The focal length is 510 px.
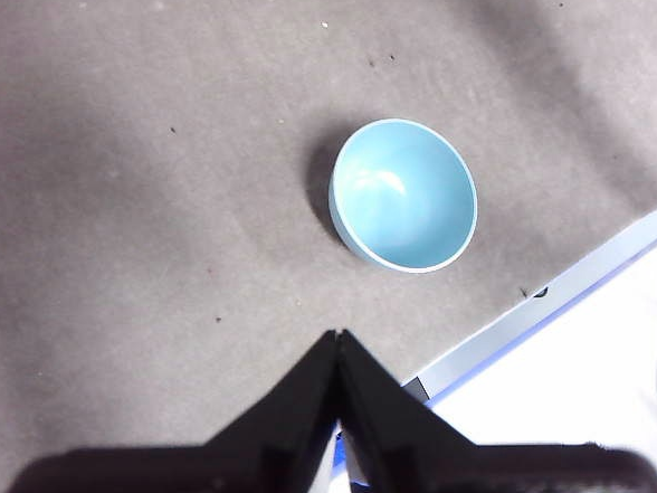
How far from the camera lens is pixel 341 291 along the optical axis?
0.401 m

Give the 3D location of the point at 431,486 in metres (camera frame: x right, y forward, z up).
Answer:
(0.011, 0.052, -0.024)

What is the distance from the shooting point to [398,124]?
1.273 ft

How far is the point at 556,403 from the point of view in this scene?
445 mm

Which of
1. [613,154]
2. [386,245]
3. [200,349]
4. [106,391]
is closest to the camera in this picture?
[106,391]

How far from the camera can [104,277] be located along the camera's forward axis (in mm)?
345

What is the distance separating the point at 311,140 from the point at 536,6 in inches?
12.87

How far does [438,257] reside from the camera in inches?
15.00

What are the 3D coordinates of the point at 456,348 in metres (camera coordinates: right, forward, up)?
(0.107, 0.423, -0.085)

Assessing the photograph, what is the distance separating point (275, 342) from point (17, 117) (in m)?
0.235

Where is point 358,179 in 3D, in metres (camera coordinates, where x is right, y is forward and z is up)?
(0.024, 0.416, 0.055)

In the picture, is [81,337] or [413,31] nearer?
[81,337]

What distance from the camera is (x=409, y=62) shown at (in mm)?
477

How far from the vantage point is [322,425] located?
0.097 meters

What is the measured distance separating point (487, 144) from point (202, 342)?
319 mm

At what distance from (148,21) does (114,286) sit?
209 millimetres

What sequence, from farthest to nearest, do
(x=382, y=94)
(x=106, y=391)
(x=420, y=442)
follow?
1. (x=382, y=94)
2. (x=106, y=391)
3. (x=420, y=442)

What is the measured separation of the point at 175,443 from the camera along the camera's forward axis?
13.23 inches

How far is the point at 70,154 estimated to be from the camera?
0.356 m

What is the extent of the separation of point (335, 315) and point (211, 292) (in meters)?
0.096

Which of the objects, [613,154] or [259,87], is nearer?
[259,87]

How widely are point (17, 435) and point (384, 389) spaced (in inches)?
11.90

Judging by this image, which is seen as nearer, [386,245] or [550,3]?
[386,245]
